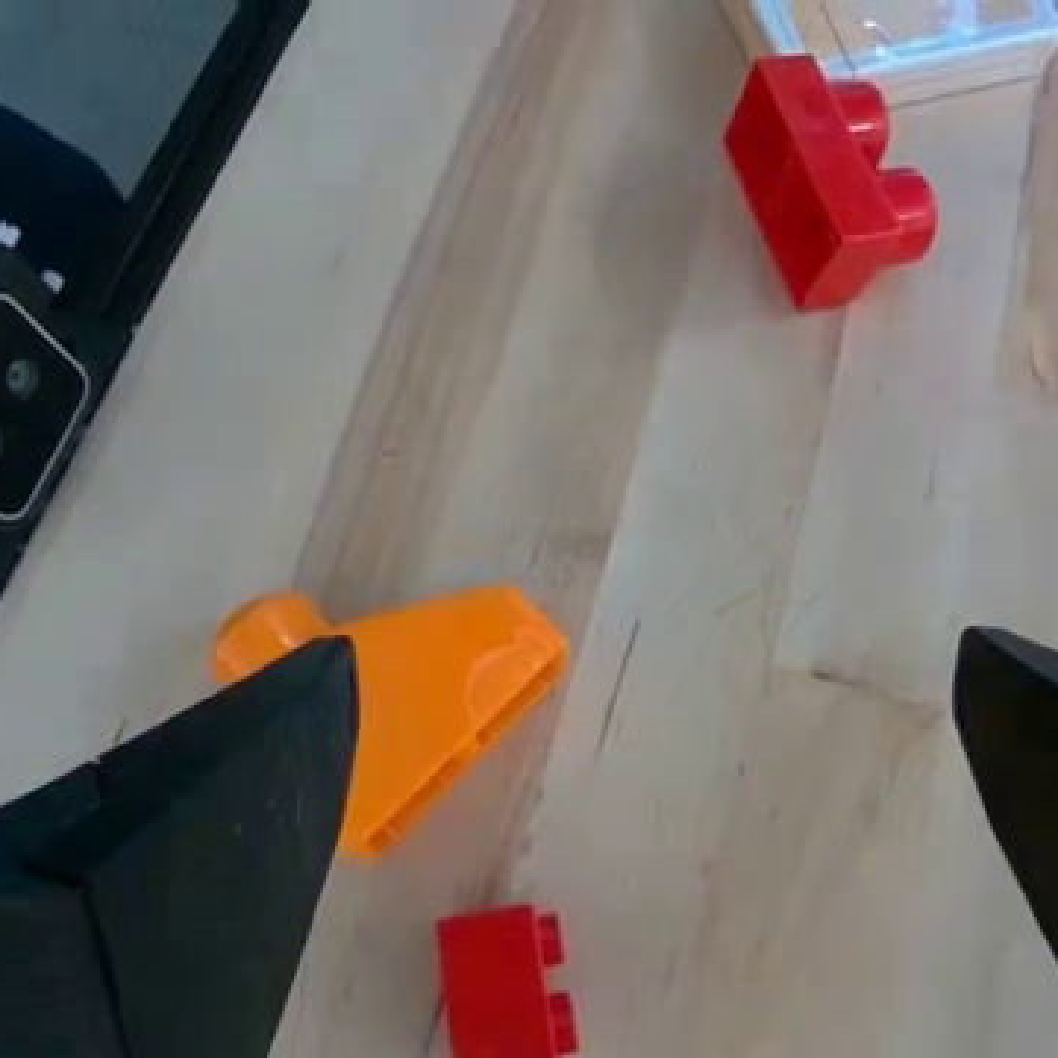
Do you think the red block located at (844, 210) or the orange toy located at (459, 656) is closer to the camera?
The orange toy.
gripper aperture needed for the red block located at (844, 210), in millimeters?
Approximately 43 mm.
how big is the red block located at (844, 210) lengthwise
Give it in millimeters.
Approximately 65 mm.
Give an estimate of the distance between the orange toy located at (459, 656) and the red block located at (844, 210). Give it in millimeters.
Approximately 151 mm.
